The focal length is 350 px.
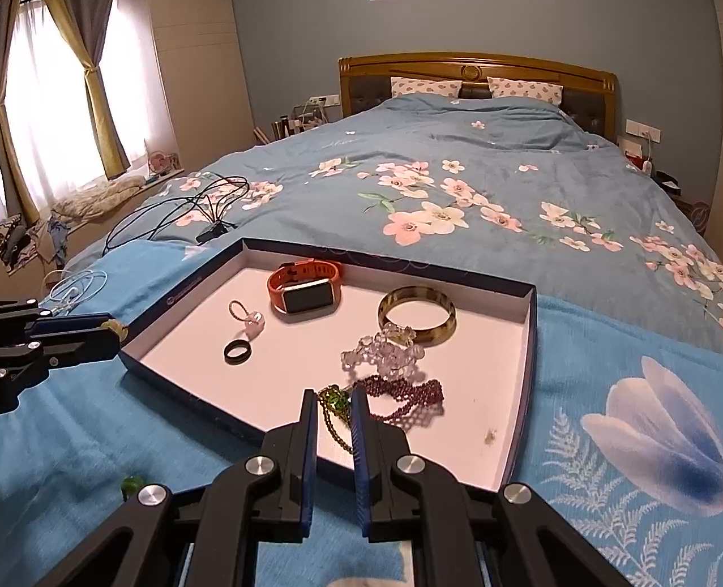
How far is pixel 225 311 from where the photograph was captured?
1.005 ft

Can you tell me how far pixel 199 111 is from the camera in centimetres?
216.3

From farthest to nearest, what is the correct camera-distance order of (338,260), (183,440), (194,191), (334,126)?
(334,126)
(194,191)
(338,260)
(183,440)

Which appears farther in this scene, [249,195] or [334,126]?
[334,126]

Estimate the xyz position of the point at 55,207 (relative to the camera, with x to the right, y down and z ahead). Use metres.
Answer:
(-1.940, -0.604, 1.543)

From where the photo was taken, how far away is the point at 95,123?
1703 millimetres

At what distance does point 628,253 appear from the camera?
0.514 meters

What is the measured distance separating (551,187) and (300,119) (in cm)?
211.5

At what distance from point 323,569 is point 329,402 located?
106 millimetres

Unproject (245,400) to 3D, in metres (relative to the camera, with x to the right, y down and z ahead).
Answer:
(-0.079, 0.073, 0.220)

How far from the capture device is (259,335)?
0.274 meters

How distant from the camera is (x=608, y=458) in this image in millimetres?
155

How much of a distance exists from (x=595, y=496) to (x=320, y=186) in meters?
0.672

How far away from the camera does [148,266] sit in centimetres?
39.8

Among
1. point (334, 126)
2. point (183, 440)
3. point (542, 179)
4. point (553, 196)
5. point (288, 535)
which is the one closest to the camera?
point (288, 535)

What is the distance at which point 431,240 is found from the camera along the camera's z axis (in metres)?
0.509

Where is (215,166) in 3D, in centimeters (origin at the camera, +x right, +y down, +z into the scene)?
(-54.1, -49.1, 118.0)

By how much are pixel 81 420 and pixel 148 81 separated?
267.6cm

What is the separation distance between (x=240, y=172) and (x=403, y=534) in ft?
4.010

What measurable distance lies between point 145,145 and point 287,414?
2888 mm

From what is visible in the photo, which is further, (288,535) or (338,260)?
(338,260)

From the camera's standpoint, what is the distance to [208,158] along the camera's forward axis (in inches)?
94.14
